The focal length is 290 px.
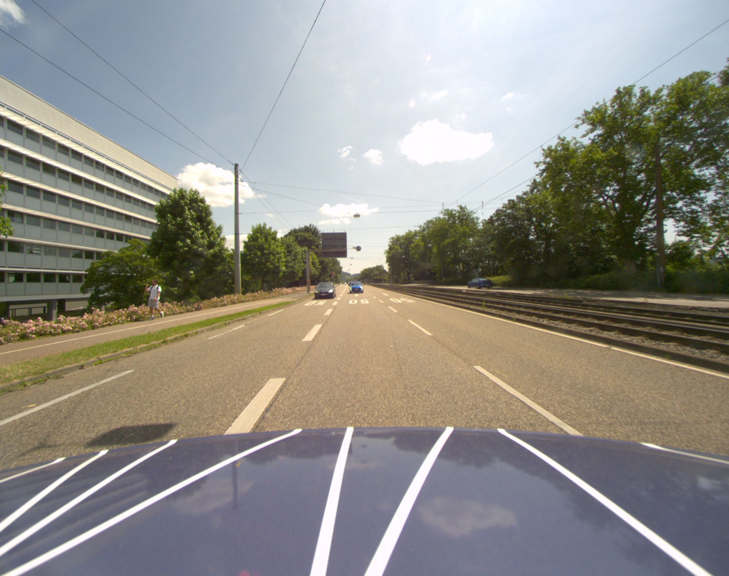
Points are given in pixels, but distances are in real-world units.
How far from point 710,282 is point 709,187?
7.14 meters

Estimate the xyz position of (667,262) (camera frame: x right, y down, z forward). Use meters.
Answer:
(26.33, -2.23, 26.97)

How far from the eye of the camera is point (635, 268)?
86.8 ft

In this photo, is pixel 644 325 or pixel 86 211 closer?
pixel 644 325

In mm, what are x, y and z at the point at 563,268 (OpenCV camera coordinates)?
(24537, -2492, 37802)

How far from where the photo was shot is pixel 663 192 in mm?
24785

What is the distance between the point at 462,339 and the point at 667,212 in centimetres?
2705

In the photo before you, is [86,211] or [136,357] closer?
[136,357]

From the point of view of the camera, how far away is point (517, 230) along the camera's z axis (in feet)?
124

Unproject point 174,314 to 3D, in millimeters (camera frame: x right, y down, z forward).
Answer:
(-9808, 1356, 14711)

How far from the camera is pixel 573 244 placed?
32.6 metres

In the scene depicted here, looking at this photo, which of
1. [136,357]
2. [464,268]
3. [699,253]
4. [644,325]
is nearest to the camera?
[136,357]

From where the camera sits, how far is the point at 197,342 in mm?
8972

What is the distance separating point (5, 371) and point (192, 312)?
1047 cm

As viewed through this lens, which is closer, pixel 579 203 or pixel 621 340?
pixel 621 340

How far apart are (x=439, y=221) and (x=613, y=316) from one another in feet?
209

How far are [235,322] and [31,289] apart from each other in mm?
39453

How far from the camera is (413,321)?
1213cm

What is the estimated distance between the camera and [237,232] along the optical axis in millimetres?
23846

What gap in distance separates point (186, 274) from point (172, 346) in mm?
9915

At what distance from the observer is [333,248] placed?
40601 mm

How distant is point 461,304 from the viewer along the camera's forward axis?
61.9 feet

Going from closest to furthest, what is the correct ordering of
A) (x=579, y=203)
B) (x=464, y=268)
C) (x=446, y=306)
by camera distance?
(x=446, y=306), (x=579, y=203), (x=464, y=268)
